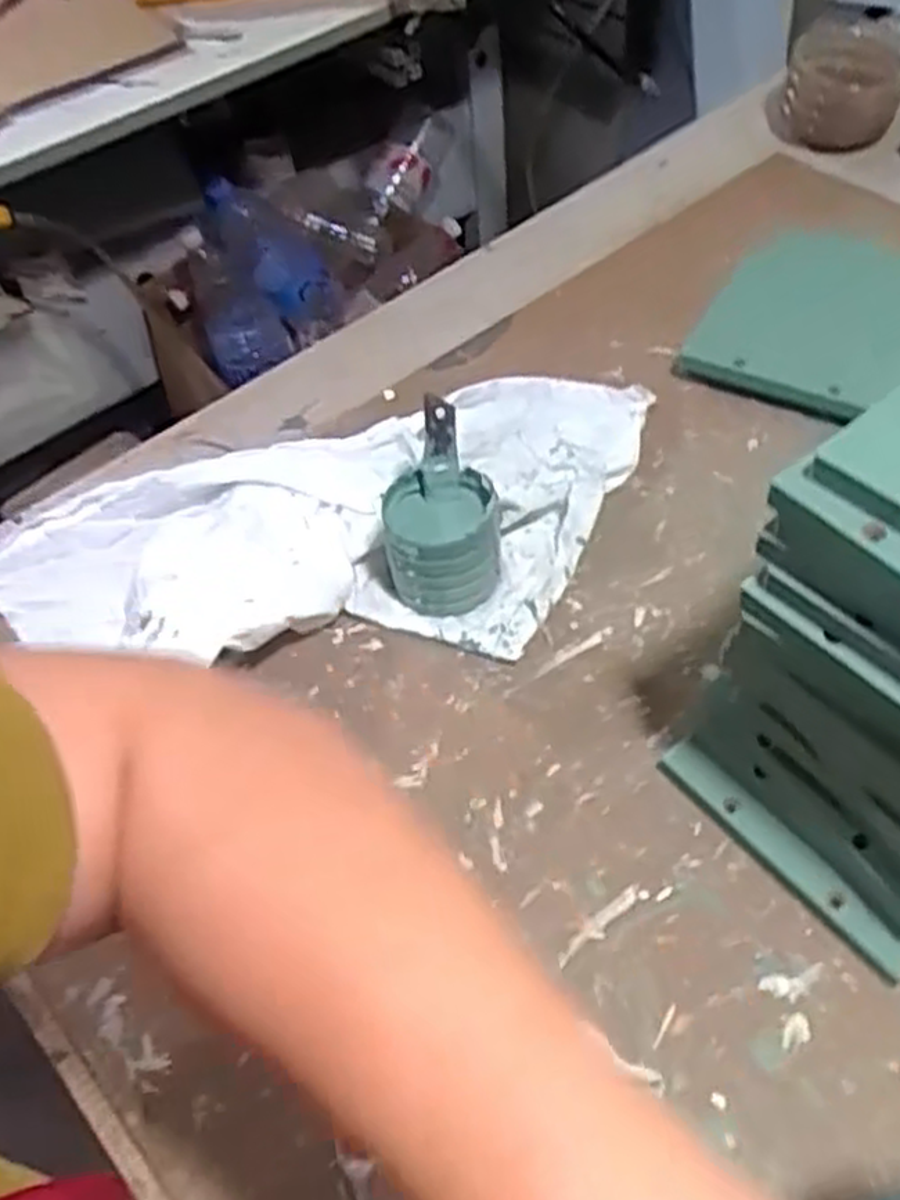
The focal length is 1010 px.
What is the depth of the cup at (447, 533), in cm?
57.8
